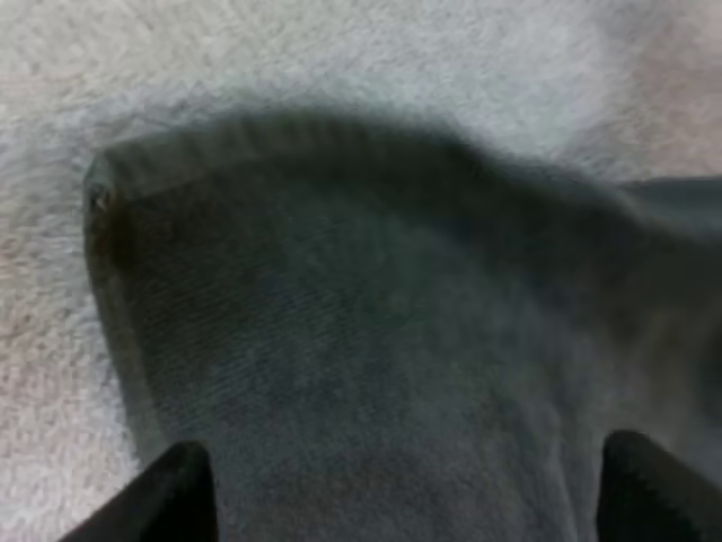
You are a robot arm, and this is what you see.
the spot at x=490, y=261 further than 400 mm from cam Answer: No.
Estimate how far from the lens the spot at x=317, y=392 is. Use millimeters. A rough figure will do. Answer: Approx. 208 mm.
What's the depth to the spot at x=372, y=417? Use millimeters. A rough figure will do. Answer: Approx. 220 mm.
Tell me the distance from the viewpoint to the spot at x=676, y=348. Use millimeters. A rough figure will do. Answer: Approx. 246 mm.
please estimate depth for the spot at x=446, y=136
Use millimeters. A rough figure will do. Answer: Approx. 230 mm.
